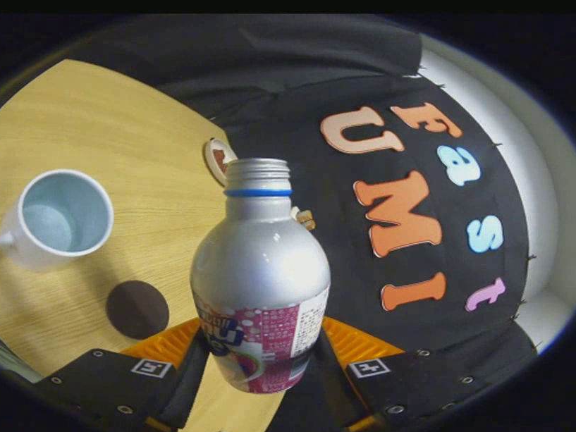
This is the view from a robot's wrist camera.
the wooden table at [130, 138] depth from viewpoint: 291 millimetres
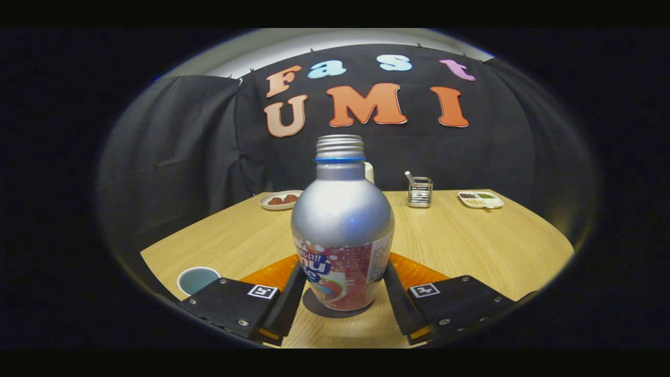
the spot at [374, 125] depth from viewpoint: 720 millimetres
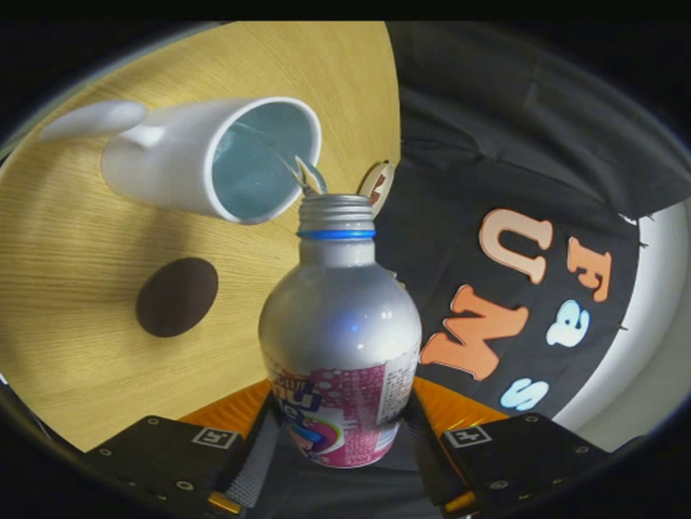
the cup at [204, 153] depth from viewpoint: 83 millimetres
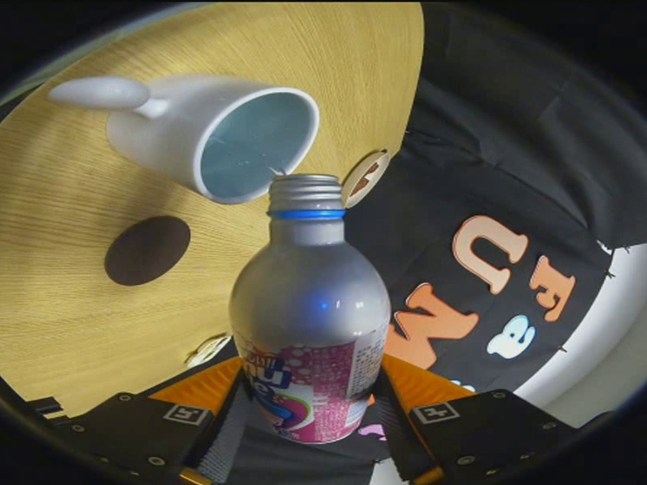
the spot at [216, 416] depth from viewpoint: 70 millimetres
